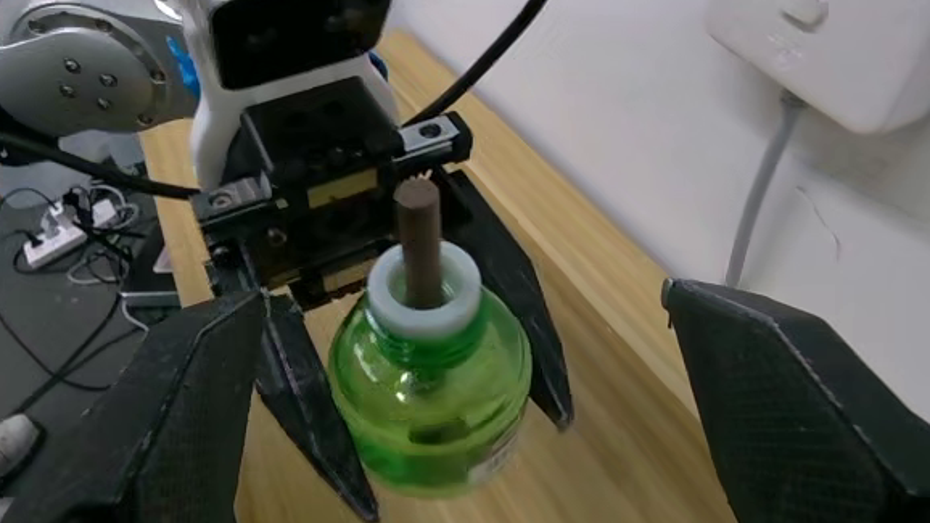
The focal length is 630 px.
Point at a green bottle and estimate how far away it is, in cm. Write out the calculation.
Pixel: (432, 383)
Edges: (350, 428), (510, 312)
Size in the image = √((510 - 350)² + (428 - 312)²) = 198 px
True size ≈ 4.4 cm
Distance = focal length · true size / size in the image = 630 · 4.4 / 198 = 14.0 cm
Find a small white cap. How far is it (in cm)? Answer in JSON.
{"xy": [464, 284], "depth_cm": 12.8}
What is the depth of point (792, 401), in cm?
7.0
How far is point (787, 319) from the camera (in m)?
0.078
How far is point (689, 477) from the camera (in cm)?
29.5
